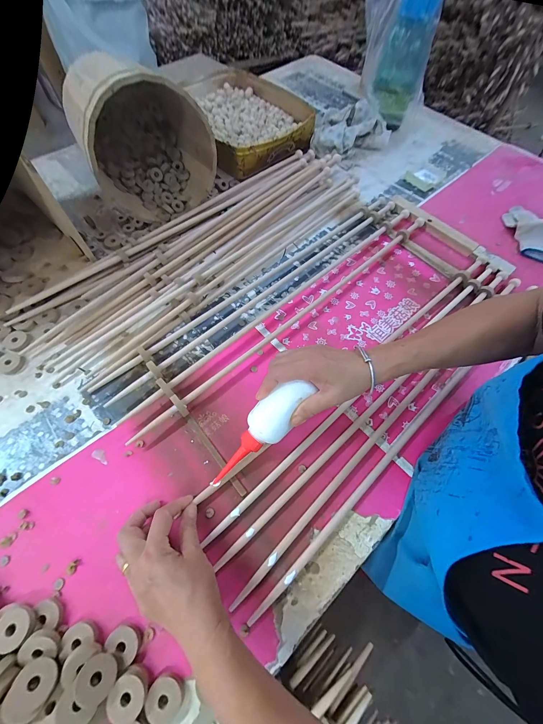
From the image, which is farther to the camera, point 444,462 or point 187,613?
point 444,462

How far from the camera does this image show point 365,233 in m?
0.597

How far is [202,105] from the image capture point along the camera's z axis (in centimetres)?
73.8

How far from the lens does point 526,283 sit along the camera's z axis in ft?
1.693

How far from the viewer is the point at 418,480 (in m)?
0.355

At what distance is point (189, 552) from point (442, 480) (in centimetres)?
28.6

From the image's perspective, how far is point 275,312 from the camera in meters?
0.501

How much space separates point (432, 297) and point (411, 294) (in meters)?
0.039

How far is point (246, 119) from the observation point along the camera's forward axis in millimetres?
732

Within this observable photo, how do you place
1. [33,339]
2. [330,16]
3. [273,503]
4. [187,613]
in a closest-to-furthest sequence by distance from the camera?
1. [187,613]
2. [273,503]
3. [33,339]
4. [330,16]

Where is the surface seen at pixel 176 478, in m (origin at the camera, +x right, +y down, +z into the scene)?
(-0.129, 0.160, 0.375)

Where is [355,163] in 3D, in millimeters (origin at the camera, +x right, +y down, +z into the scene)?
(217, -511, 709)

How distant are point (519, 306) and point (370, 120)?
0.664m

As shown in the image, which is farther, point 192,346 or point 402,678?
point 402,678

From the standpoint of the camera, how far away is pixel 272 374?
1.139 ft

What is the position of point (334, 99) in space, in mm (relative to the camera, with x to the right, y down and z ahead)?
(197, -825, 864)

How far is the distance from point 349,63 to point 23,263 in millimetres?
1676

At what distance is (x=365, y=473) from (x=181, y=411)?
27.4 centimetres

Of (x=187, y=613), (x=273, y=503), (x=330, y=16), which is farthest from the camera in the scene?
(x=330, y=16)

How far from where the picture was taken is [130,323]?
480 millimetres

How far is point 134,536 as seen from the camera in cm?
30.8

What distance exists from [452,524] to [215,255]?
1.821 ft

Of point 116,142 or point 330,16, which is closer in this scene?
point 116,142
